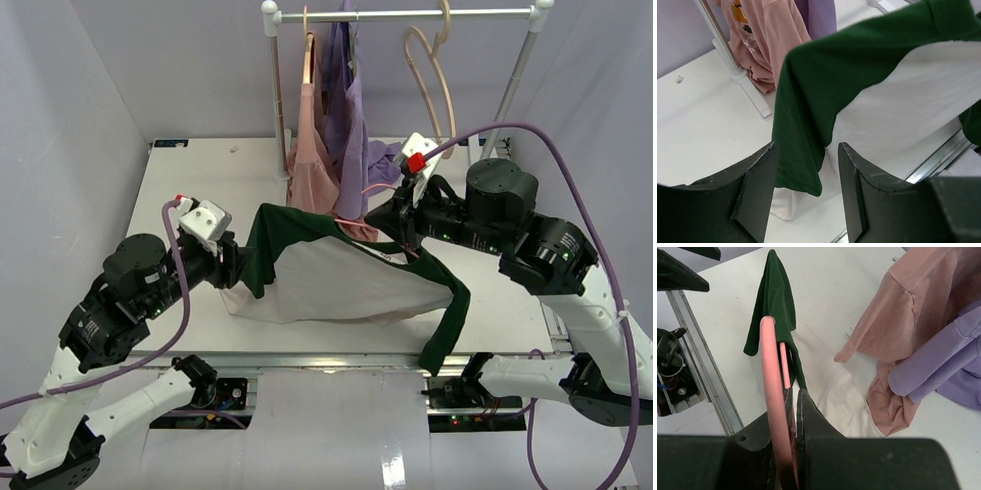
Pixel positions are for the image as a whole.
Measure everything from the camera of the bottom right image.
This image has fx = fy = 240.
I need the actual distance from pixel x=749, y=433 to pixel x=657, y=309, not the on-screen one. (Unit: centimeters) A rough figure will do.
77
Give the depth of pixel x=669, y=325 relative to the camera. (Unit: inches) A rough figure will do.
25
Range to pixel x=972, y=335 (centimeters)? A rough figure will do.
31
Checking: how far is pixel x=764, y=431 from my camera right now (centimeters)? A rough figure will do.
8
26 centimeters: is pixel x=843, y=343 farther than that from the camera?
yes
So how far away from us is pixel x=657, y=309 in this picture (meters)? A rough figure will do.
0.67
